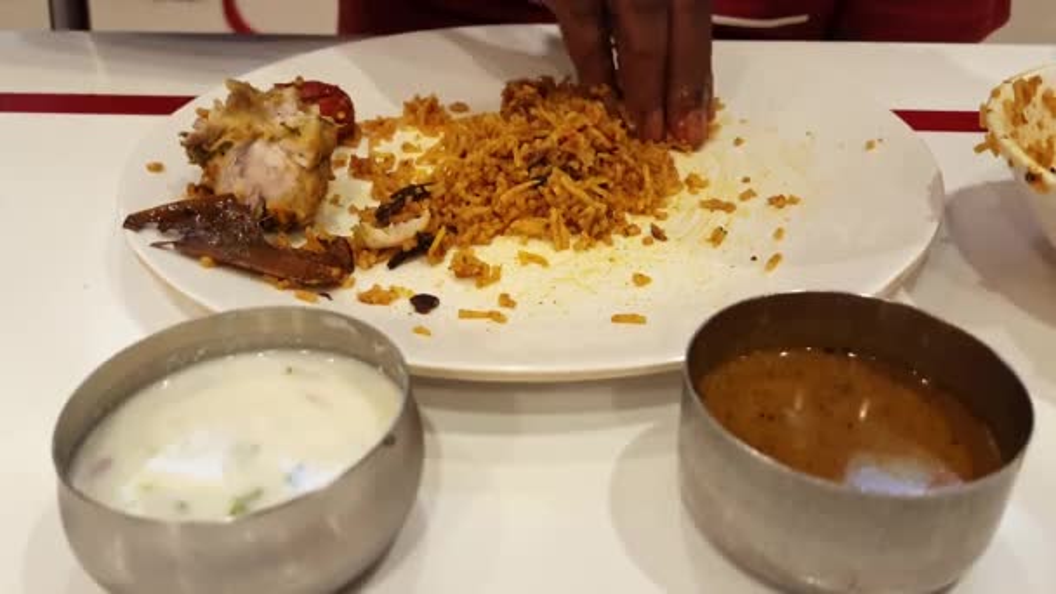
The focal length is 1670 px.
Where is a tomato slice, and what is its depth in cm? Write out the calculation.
Pixel: (329, 103)
Opposite edges: (296, 80), (355, 124)
Size in the image = √((355 − 296)² + (124 − 80)²) = 74 px
Physical size ≈ 2.7 cm
Distance = focal length × physical size ÷ size in the image = 1670 × 2.7 ÷ 74 = 60.9 cm
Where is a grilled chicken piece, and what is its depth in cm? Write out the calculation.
Pixel: (271, 148)
Opposite edges: (193, 162), (353, 124)
Size in the image = √((353 − 193)² + (162 − 124)²) = 164 px
Physical size ≈ 5.4 cm
Distance = focal length × physical size ÷ size in the image = 1670 × 5.4 ÷ 164 = 55.0 cm
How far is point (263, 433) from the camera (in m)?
0.431
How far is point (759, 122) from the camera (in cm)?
62.5
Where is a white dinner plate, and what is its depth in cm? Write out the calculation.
Pixel: (598, 283)
Opposite edges: (125, 207), (938, 214)
Size in the image = √((938 − 125)² + (214 − 207)²) = 813 px
Physical size ≈ 26.7 cm
Distance = focal length × physical size ÷ size in the image = 1670 × 26.7 ÷ 813 = 54.8 cm
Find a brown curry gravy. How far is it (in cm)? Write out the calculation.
Pixel: (851, 419)
Opposite edges: (699, 384), (1001, 457)
Size in the image = √((1001 − 699)² + (457 − 384)²) = 311 px
Physical size ≈ 8.1 cm
Distance = focal length × physical size ÷ size in the image = 1670 × 8.1 ÷ 311 = 43.5 cm
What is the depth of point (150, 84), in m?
0.685
